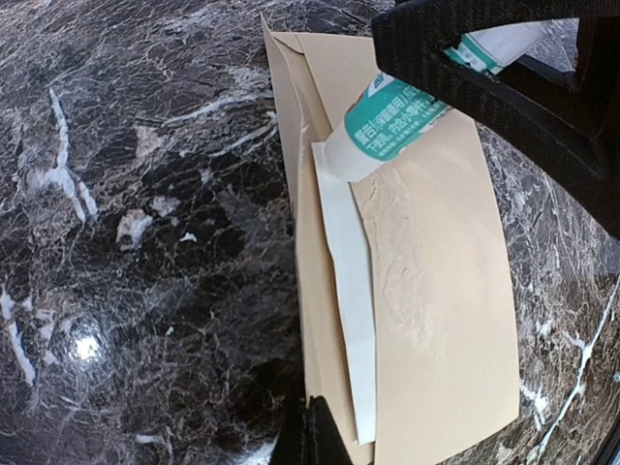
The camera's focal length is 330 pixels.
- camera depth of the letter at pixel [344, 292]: 126mm
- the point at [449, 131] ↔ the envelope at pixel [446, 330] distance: 102mm
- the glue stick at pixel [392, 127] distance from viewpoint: 91mm
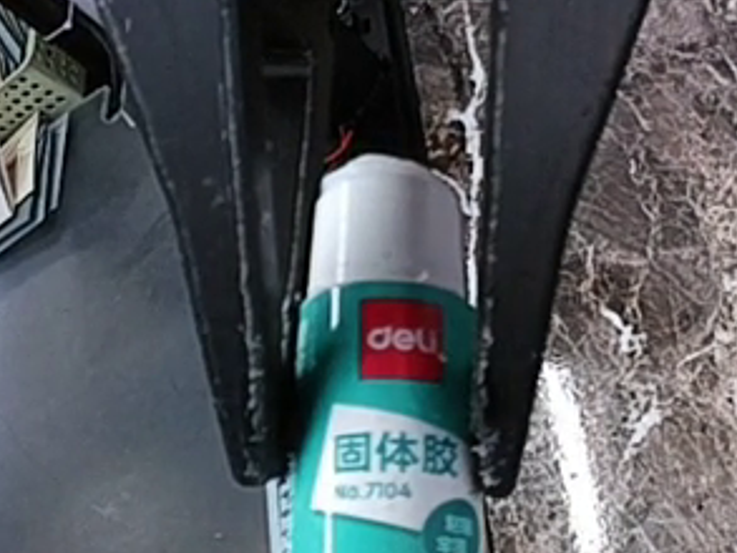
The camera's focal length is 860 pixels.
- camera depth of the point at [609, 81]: 80mm
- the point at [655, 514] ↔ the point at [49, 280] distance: 529mm
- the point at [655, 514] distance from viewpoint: 344mm
